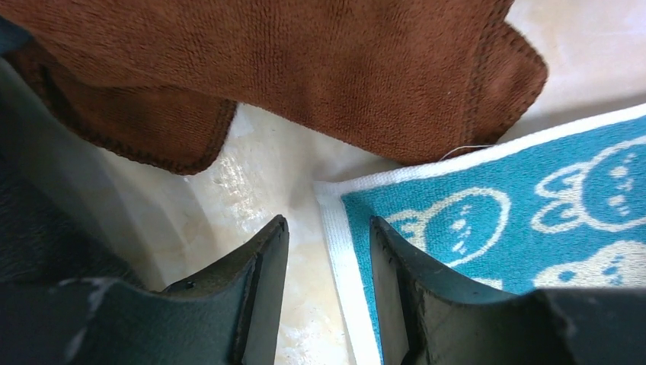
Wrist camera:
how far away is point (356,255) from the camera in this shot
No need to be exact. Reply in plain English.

The scene depth at point (356,255) is 170 millimeters.

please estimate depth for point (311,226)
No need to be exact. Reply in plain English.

Looking through the camera, point (311,226) is about 163 millimeters away.

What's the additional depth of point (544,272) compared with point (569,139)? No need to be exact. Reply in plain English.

The depth offset of point (544,272) relative to point (569,139) is 26 millimeters.

